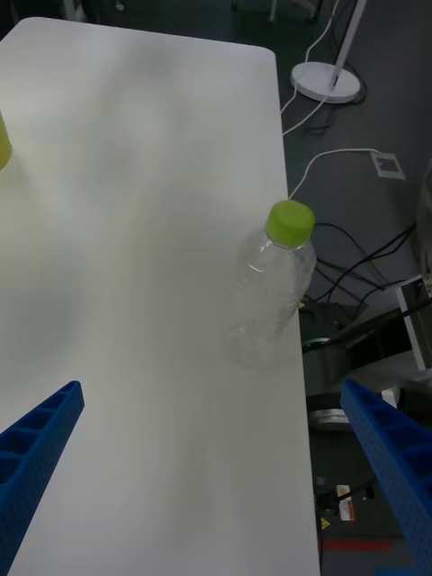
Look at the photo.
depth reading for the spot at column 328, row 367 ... 761 millimetres
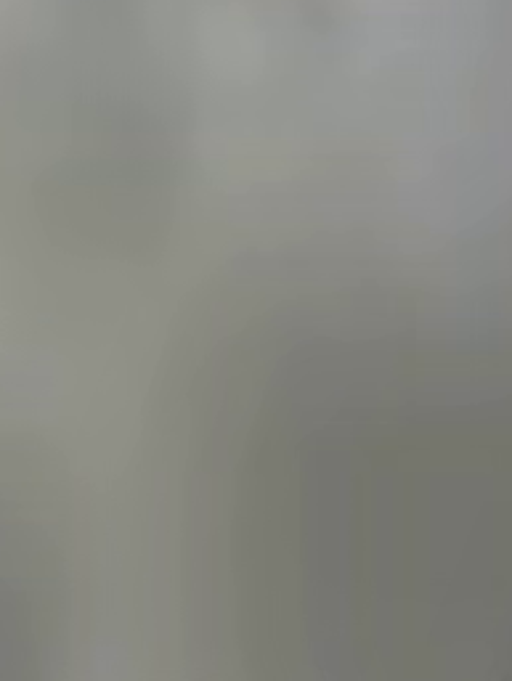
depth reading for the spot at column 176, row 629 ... 436 millimetres
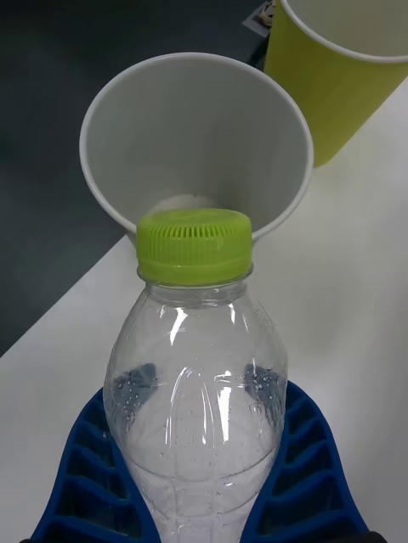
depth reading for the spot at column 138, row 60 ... 1569 millimetres
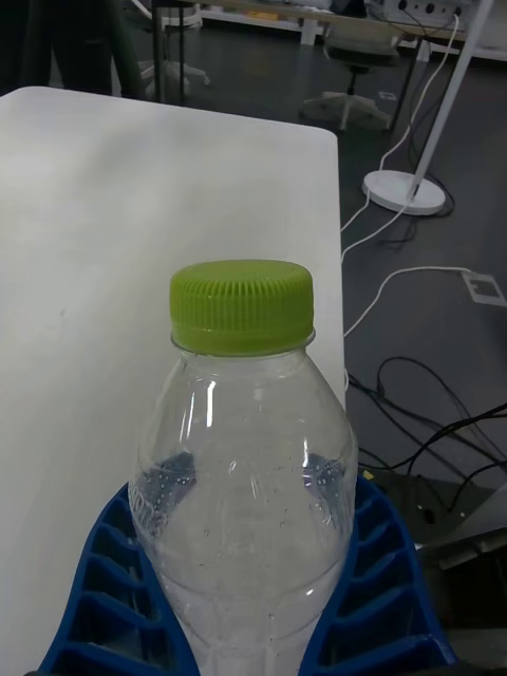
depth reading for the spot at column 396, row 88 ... 3902 millimetres
